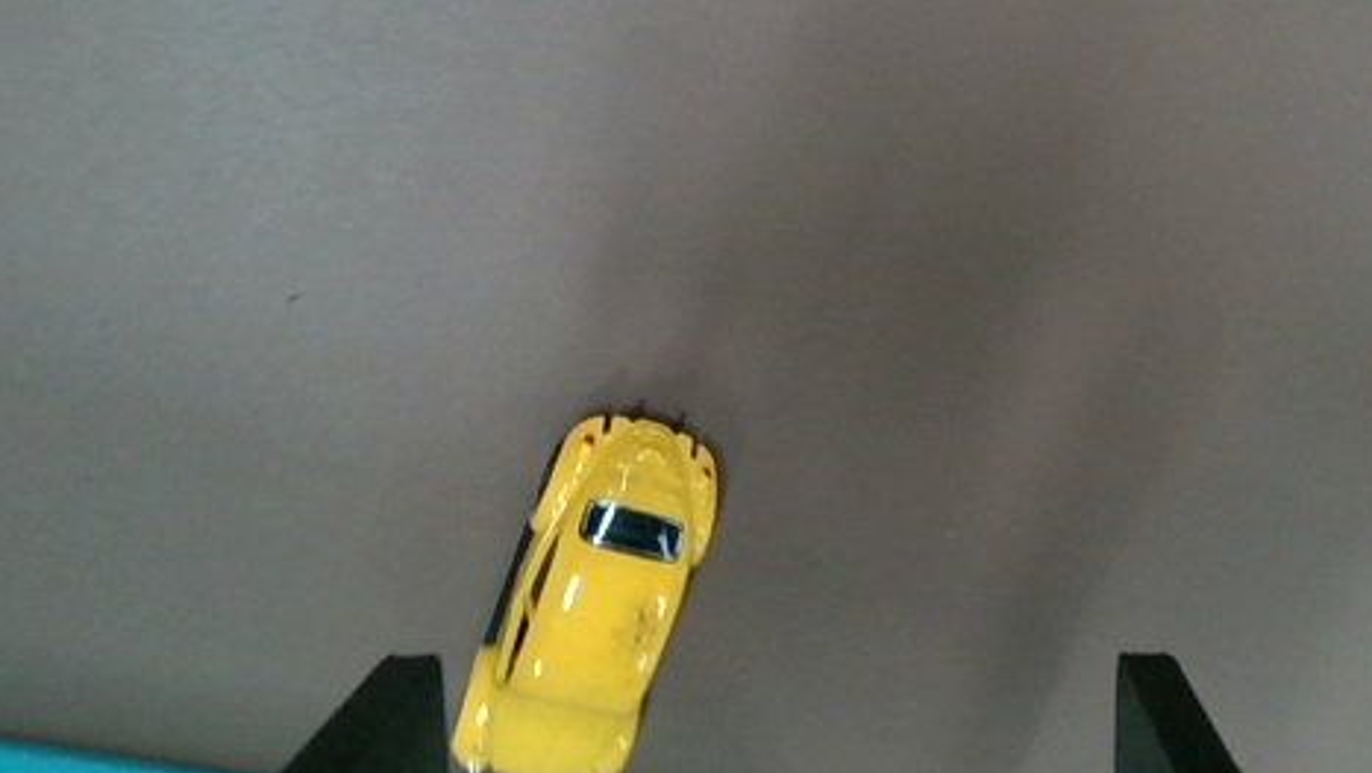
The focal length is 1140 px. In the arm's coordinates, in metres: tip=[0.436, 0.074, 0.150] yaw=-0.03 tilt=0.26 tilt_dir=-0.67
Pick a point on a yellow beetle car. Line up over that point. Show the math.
Yellow beetle car: pixel (589, 606)
Where the gripper would land: (698, 341)
Offset right in the picture ≈ -0.033 m
Offset up in the picture ≈ -0.057 m
Picture right, in the arm's axes = (cos(yaw), sin(yaw)) = (cos(-0.03), sin(-0.03)) = (1.000, -0.030)
Picture up, in the arm's axes = (-sin(yaw), cos(yaw)) = (0.030, 1.000)
Move = offset right · picture right + offset up · picture up = -0.033 · (1.000, -0.030) + (-0.057) · (0.030, 1.000) = (-0.035, -0.056) m
Target = tip + move = (0.436, 0.074) + (-0.035, -0.056) = (0.401, 0.018) m
Length of the move = √((-0.035)² + (-0.056)²) = 0.066 m
Lined up before moving (within 0.02 m)? 0.066 ≥ 0.02, so no
